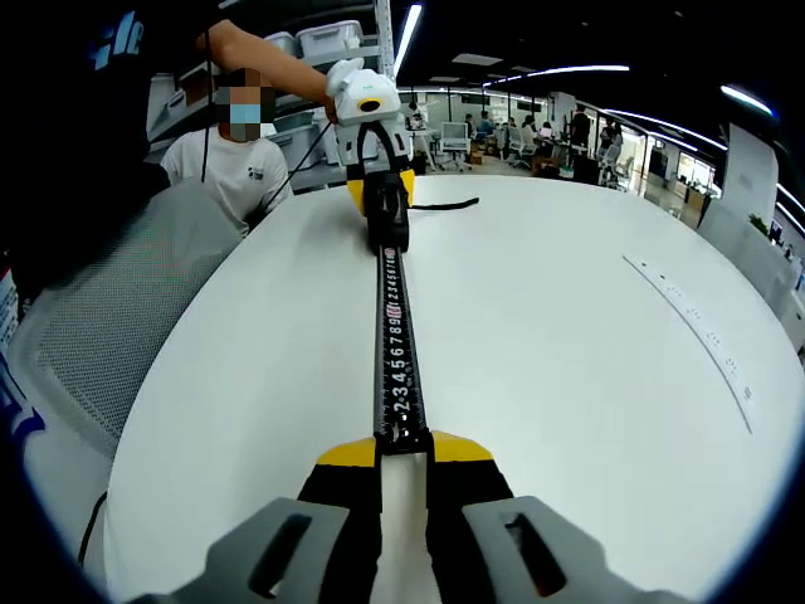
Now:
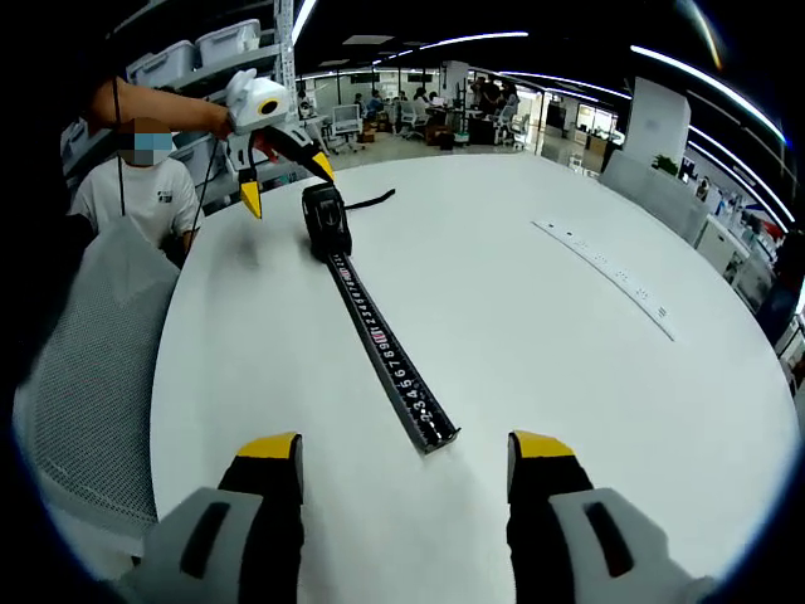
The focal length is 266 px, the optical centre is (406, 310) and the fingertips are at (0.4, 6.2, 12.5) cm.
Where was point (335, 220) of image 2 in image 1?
[390, 208]
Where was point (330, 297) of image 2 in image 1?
[368, 286]
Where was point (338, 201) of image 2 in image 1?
[399, 189]
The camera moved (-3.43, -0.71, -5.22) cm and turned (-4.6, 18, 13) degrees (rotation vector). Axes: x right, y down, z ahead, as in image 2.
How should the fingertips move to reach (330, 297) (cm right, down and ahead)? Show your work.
In image 1: (368, 286)
Lens distortion: small
Without the rotation = (368, 286) rotated by (4.6, -18, -13) degrees = (268, 281)
Shift in x = 268 - 330 = -62 px
Pixels from centre = 268 - 406 = -138 px
Depth = (focal length * move right - pixels from centre * move ahead) / shift = (266 * (-3.43) - (-138) * (-5.22)) / (-62) = (-912.38 - 720.36) / (-62) = -1632.74 / (-62) = 26.3 cm
Right of the camera: about -7.8 cm
Down from the camera: about -1.3 cm
From the fingertips = (right, down, depth) - fingertips = (-7.8, -1.3, 26.3) - (0.4, 6.2, 12.5) = (-8.2, -7.5, 13.8) cm
Between the fingers? no
